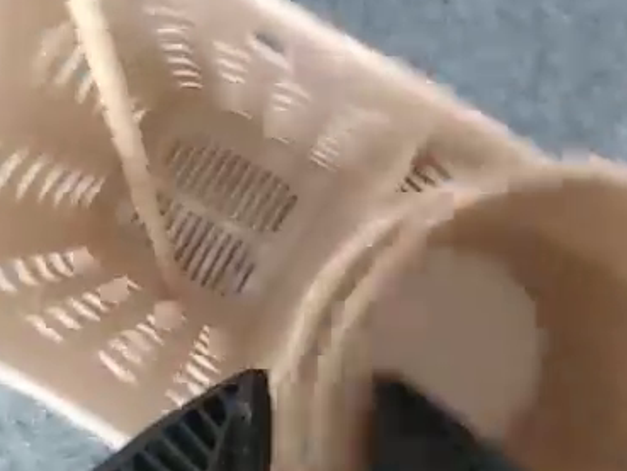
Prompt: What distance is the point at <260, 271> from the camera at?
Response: approx. 11.1 in

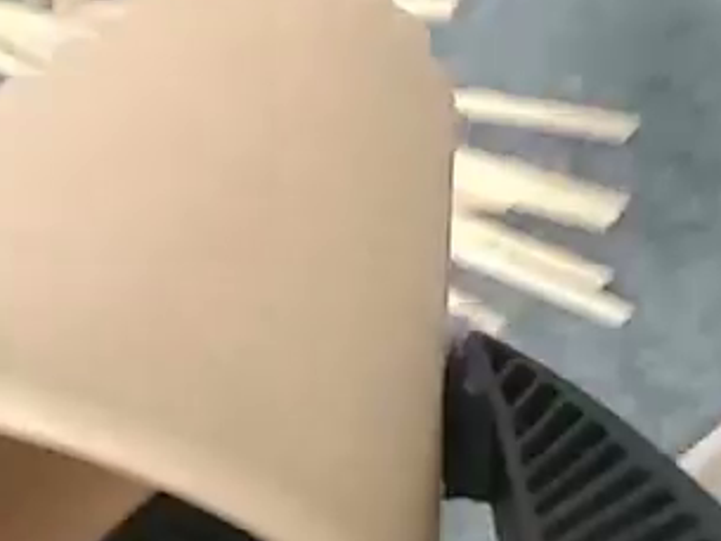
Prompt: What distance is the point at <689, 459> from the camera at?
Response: approx. 12.3 in

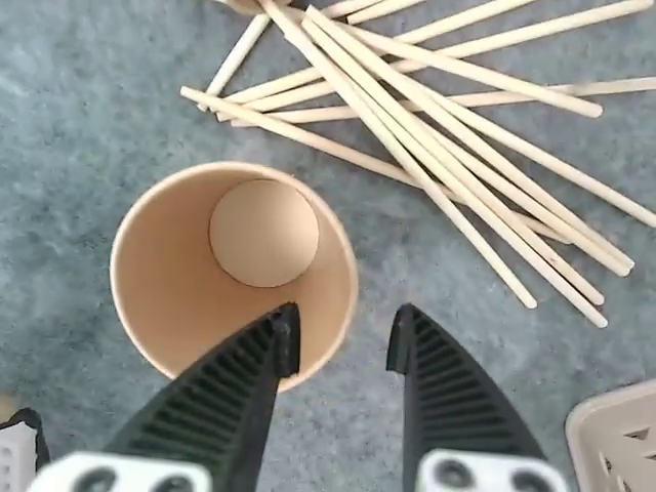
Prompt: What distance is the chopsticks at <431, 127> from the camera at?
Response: approx. 8.7 in

